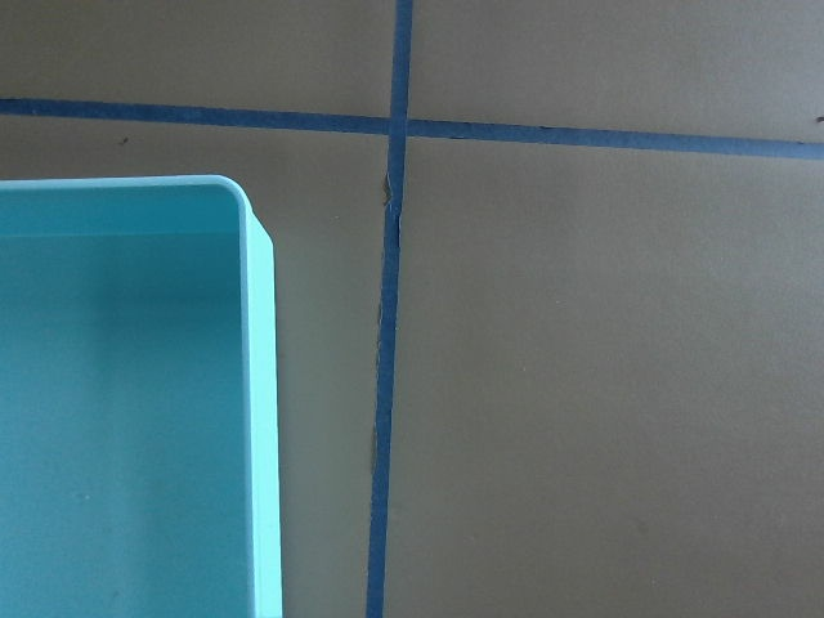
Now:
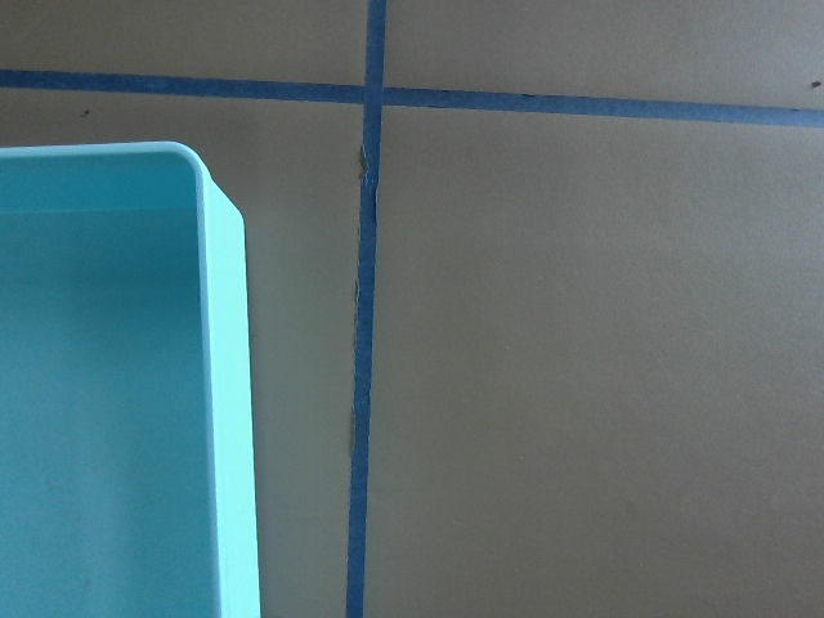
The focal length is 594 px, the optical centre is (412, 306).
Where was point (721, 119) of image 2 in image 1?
[730, 151]
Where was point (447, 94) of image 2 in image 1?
[468, 126]
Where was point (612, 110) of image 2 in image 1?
[625, 142]
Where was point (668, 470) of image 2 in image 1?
[680, 489]
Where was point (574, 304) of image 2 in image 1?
[589, 327]
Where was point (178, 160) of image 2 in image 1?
[222, 191]
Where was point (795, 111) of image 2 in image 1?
[800, 144]
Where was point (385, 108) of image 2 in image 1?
[409, 139]
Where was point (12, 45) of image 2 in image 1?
[55, 77]
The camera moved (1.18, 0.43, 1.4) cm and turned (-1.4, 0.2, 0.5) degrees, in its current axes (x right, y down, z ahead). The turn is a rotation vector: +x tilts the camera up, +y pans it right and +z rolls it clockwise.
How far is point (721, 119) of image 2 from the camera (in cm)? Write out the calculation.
Match in image 1: (730, 151)
Lens distortion: small
With the camera's turn undone = (730, 151) rotated by (1.4, -0.2, -0.5) degrees = (728, 133)
Parallax in y = 133 − 119 = 14 px
Pixels from centre = 133 − 306 = -173 px
Depth = (focal length × move down − pixels from centre × move ahead) ÷ parallax = (594 × 0.43 − (-173) × 1.4) ÷ 14 = (255.42 − (-242.2)) ÷ 14 = 497.62 ÷ 14 = 35.5 cm
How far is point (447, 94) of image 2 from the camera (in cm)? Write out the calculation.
Match in image 1: (468, 126)
Lens distortion: small
With the camera's turn undone = (468, 126) rotated by (1.4, -0.2, -0.5) degrees = (465, 110)
Parallax in x = 465 − 447 = 18 px
Pixels from centre = 465 − 412 = 53 px
Depth = (focal length × move right − pixels from centre × move ahead) ÷ parallax = (594 × 1.18 − 53 × 1.4) ÷ 18 = (700.92 − 74.2) ÷ 18 = 626.72 ÷ 18 = 34.8 cm
